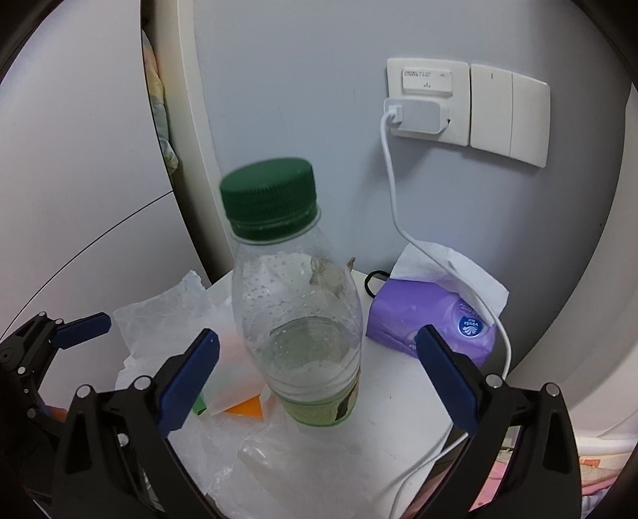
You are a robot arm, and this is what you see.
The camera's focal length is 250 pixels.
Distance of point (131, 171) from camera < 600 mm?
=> yes
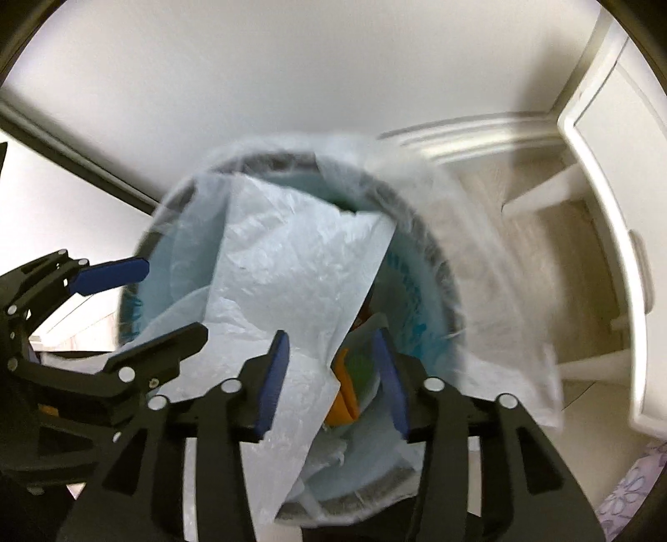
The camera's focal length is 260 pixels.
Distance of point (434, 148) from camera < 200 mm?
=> no
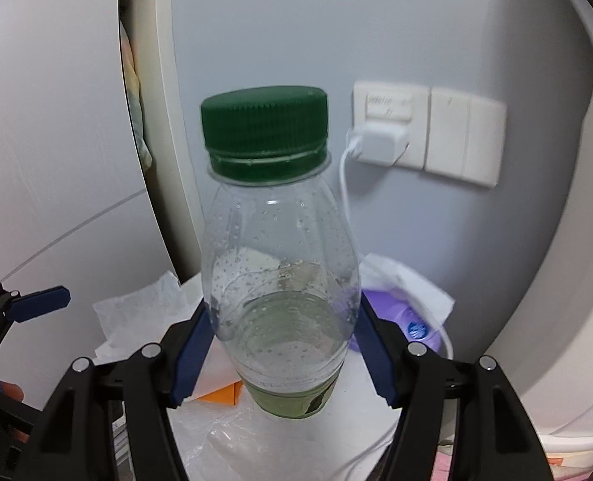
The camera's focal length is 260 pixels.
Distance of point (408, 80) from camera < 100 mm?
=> no
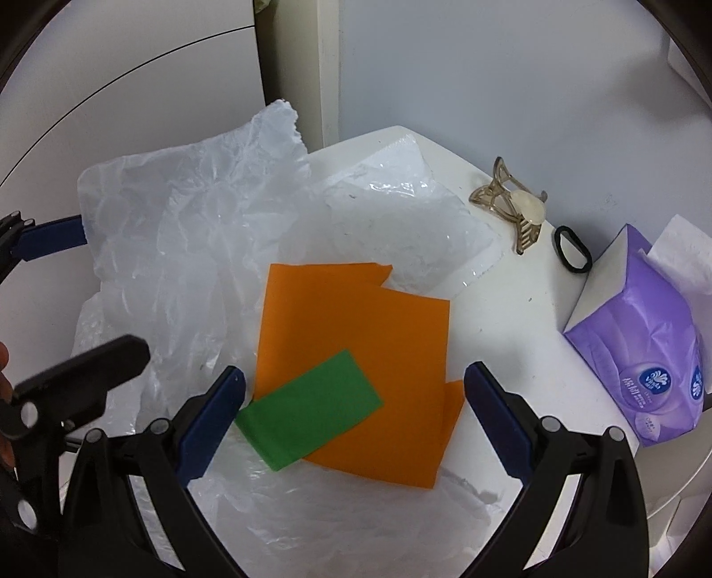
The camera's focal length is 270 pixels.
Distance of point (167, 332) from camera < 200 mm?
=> yes
